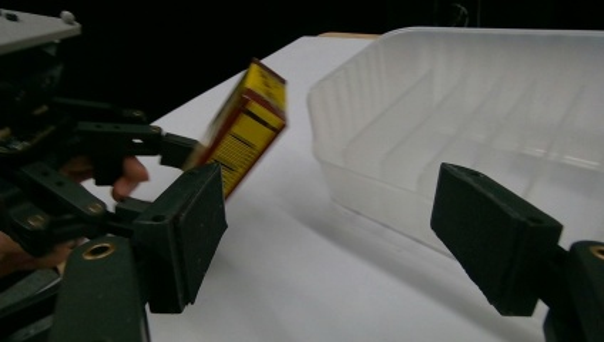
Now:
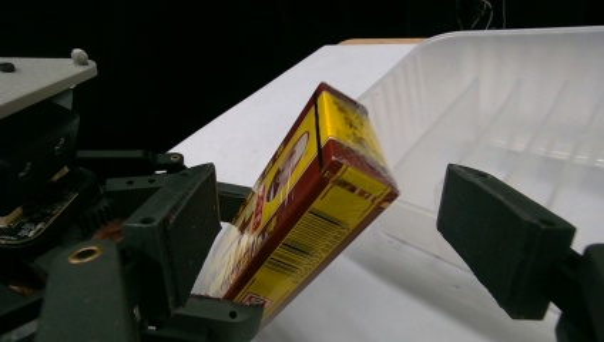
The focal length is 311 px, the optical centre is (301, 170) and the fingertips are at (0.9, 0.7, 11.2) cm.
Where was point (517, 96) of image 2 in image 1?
[465, 87]
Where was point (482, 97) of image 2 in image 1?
[435, 87]
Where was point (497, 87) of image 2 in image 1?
[448, 79]
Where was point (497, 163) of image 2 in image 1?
[441, 146]
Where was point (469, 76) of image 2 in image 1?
[425, 67]
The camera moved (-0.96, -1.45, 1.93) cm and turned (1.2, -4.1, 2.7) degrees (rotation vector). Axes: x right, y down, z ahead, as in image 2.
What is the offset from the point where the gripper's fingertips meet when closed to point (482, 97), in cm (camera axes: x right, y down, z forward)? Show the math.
Same point in image 1: (435, 87)
Lens distortion: small
Corrected for the turn = (435, 87) rotated by (-1.2, 4.1, -2.7) degrees = (457, 84)
Shift in x = 457 − 482 = -25 px
Pixels from centre = 457 − 301 = 156 px
Depth = (focal length × move right − pixels from centre × move ahead) ÷ shift = (311 × (-0.96) − 156 × 1.93) ÷ (-25) = (-298.56 − 301.08) ÷ (-25) = -599.64 ÷ (-25) = 24.0 cm
Right of the camera = (x − centre x) × depth ÷ focal length = (482 − 301) × 24.0 ÷ 311 = 14.0 cm
Down from the camera = (y − centre y) × depth ÷ focal length = (97 − 170) × 24.0 ÷ 311 = -5.6 cm
Offset = (right, down, depth) − fingertips = (14.0, -5.6, 24.0) − (0.9, 0.7, 11.2) = (13.1, -6.3, 12.8) cm
Between the fingers? no
